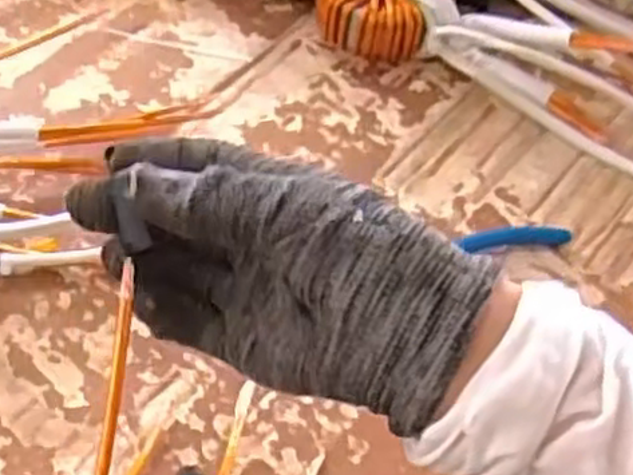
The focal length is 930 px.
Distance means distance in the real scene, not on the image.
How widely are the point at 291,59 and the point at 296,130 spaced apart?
71 mm

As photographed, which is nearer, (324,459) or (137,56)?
(324,459)

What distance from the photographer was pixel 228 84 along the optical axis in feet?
2.085

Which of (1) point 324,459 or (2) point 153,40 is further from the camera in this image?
(2) point 153,40

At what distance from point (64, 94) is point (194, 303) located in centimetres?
31.8

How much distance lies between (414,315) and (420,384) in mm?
21

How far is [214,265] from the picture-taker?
35.1 centimetres

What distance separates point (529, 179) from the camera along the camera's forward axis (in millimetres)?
601

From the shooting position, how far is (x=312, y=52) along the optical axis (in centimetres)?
66.4

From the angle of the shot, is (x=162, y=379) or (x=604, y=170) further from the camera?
(x=604, y=170)

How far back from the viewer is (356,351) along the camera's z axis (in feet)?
0.969

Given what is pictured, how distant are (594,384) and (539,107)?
0.376 m

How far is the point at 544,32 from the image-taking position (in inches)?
24.39

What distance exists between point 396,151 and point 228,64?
0.136 meters

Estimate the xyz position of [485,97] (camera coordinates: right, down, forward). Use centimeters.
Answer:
(11.0, -9.4, 65.3)

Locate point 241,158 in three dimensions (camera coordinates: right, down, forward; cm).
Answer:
(-2.9, -2.9, 34.3)

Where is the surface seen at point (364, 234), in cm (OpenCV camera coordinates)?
(1.4, -0.1, 29.0)

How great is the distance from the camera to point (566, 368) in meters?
0.284

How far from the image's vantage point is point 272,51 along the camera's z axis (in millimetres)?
662

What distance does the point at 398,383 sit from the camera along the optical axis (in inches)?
11.56

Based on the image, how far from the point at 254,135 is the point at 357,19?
0.344 feet
